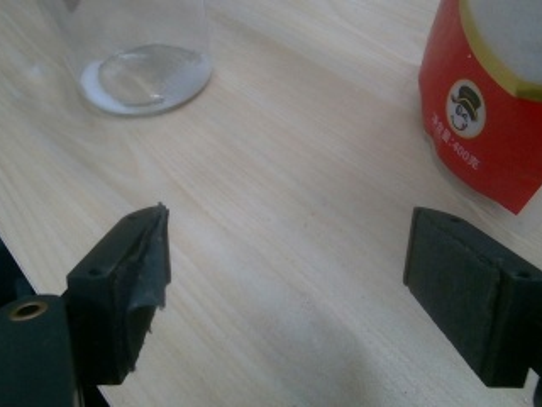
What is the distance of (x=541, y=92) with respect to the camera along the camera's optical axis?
0.387 feet

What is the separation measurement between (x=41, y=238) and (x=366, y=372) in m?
0.142

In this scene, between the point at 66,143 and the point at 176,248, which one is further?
the point at 66,143

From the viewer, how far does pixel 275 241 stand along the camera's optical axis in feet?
0.512

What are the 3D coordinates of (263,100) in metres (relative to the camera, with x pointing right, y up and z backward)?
(-0.005, 0.057, -0.206)

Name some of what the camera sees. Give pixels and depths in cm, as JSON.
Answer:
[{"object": "sugar bag", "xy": [522, 94], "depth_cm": 12.2}]

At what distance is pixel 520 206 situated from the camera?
0.490 feet

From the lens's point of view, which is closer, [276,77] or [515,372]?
[515,372]

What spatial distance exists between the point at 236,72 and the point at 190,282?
0.135 m

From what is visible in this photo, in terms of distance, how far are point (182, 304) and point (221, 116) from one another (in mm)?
105

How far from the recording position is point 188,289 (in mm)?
143

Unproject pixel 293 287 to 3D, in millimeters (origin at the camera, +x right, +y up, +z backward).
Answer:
(9, -33, -144)

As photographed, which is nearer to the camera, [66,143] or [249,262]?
[249,262]

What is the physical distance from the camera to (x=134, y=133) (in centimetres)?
19.2

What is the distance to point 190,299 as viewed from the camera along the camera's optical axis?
5.55 inches

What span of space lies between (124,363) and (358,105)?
6.99 inches

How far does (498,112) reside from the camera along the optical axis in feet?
0.436

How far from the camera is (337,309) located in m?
0.140
